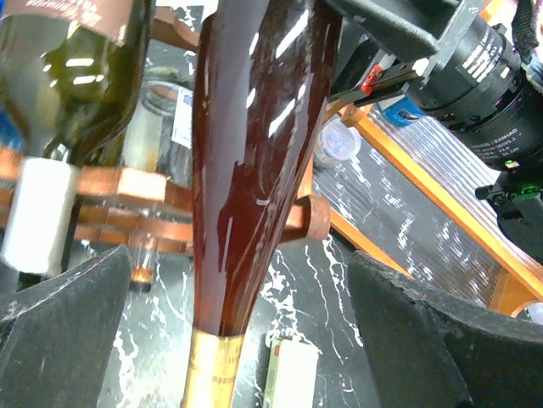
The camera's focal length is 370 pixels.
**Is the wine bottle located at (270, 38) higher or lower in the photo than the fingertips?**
higher

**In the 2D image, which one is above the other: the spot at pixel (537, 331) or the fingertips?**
the fingertips

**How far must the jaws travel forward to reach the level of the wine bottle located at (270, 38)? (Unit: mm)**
approx. 85 mm

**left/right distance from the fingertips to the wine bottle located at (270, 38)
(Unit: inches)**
right 0.6 in

